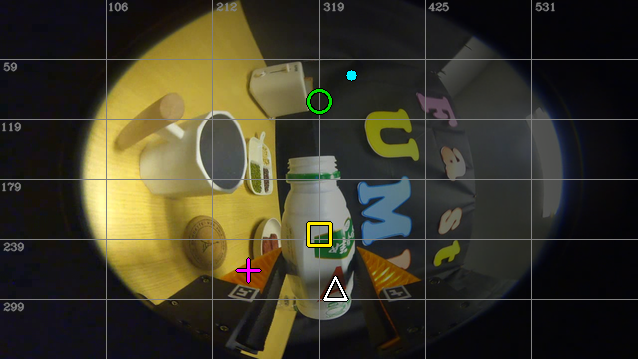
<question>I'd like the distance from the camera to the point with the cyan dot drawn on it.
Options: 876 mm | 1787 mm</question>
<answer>876 mm</answer>
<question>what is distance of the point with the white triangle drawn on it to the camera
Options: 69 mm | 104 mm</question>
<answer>104 mm</answer>
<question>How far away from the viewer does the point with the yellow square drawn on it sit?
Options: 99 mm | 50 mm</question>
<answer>99 mm</answer>
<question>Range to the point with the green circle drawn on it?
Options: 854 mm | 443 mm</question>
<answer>854 mm</answer>
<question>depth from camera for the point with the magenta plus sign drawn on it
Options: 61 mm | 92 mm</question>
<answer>92 mm</answer>
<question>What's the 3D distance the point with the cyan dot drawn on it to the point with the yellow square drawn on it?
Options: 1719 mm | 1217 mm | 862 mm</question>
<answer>1217 mm</answer>
